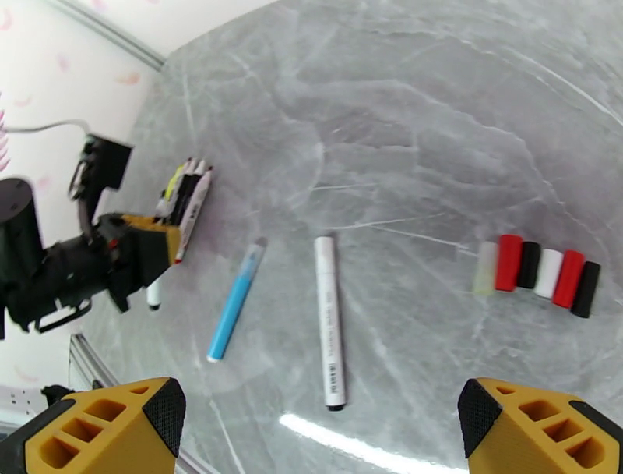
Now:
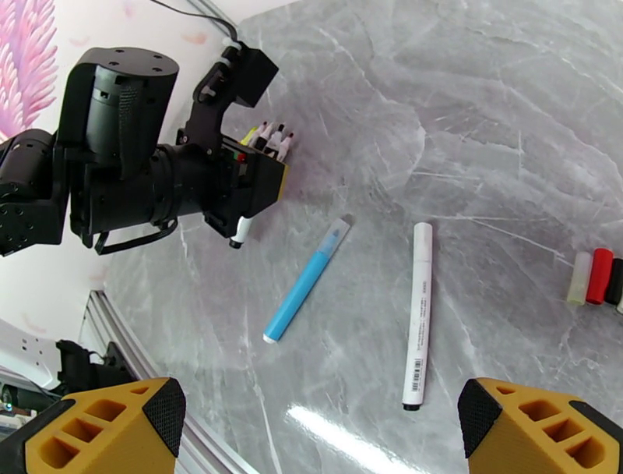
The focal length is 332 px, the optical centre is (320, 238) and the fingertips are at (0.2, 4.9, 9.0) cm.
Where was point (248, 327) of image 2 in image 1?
[197, 350]
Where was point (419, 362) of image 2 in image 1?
[333, 366]
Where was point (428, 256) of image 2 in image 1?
[328, 267]
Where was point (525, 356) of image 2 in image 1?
[437, 351]
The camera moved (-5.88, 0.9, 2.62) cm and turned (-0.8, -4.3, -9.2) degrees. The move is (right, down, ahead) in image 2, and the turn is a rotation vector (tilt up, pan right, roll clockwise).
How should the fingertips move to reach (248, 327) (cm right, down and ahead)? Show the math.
Same point in image 1: (197, 350)
Lens distortion: too large to triangulate
Depth: about 33.0 cm
Right of the camera: about -7.5 cm
Down from the camera: about 9.2 cm
From the fingertips = (right, down, depth) - fingertips = (-7.5, 9.2, 33.0) - (0.2, 4.9, 9.0) = (-7.7, 4.3, 24.0) cm
Between the fingers? no
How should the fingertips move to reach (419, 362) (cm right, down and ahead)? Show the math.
Same point in image 1: (333, 366)
Lens distortion: too large to triangulate
Depth: about 21.8 cm
Right of the camera: about 7.2 cm
Down from the camera: about 8.9 cm
From the fingertips = (right, down, depth) - fingertips = (7.2, 8.9, 21.8) - (0.2, 4.9, 9.0) = (7.0, 4.0, 12.8) cm
Between the fingers? no
